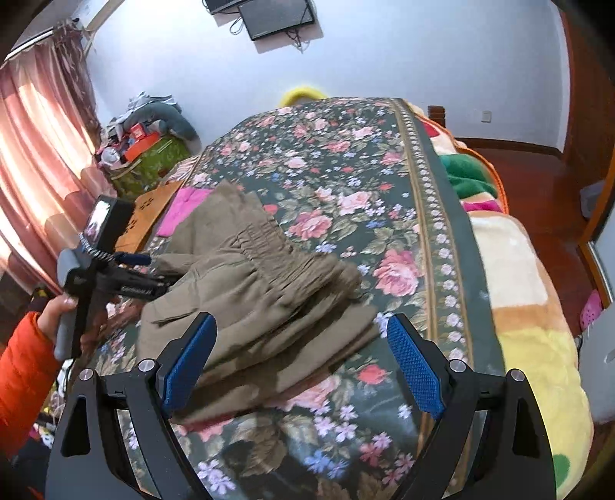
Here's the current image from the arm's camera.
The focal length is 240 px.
- nearer of the floral bedspread at (x=346, y=185) and the surface at (x=463, y=400): the surface at (x=463, y=400)
- estimated depth of the surface at (x=282, y=62): 109.6 centimeters
